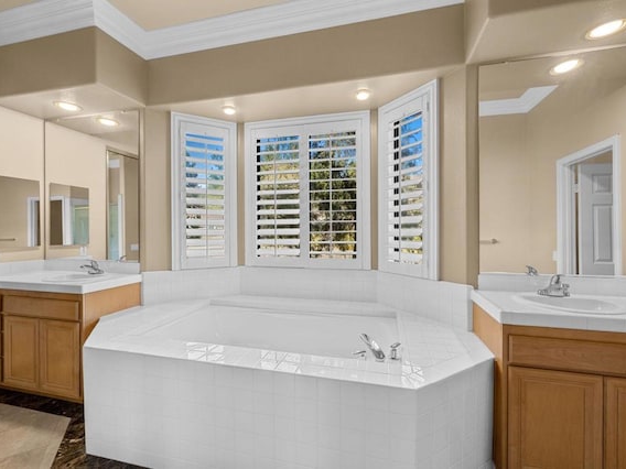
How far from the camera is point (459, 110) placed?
83.8 inches

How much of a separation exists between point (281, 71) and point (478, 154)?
1.50m

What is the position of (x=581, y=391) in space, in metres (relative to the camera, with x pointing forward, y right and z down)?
(1.46, 1.20, 0.71)

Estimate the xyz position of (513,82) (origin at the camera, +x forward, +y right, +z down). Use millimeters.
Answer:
(2063, 1267, -967)

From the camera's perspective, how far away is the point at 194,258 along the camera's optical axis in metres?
2.94

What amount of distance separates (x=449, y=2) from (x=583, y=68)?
0.90 metres

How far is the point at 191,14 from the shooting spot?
2.39 meters

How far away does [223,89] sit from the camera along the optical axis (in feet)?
8.32

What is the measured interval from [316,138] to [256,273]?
136 cm

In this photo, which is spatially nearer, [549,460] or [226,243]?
[549,460]

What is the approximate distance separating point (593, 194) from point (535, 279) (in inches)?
23.4

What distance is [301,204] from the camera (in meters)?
2.91

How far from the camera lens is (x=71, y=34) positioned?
235 centimetres

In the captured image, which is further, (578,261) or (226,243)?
(226,243)

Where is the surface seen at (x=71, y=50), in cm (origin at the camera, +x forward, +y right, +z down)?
(236, -175, -134)

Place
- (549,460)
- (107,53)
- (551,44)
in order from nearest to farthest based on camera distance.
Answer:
1. (549,460)
2. (551,44)
3. (107,53)

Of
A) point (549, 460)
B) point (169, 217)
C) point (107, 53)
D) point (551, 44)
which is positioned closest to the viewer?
point (549, 460)

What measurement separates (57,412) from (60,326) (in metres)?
0.60

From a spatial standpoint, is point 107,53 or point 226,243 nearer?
point 107,53

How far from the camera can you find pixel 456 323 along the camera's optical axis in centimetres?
212

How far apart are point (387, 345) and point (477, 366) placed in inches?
27.3

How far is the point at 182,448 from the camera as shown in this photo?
1664mm

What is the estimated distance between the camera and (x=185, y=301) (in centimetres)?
287
